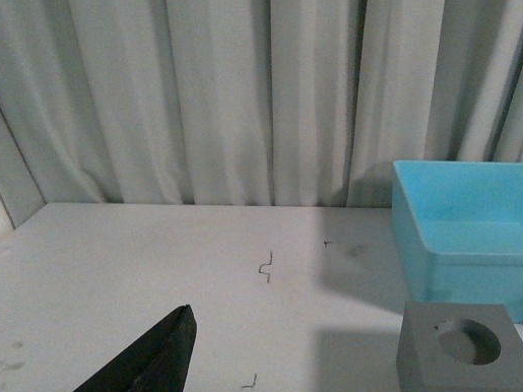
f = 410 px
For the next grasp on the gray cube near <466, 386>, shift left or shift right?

Easy: right.

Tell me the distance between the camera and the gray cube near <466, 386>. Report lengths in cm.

28.9 cm.

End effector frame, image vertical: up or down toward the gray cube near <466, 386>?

That's a move down.

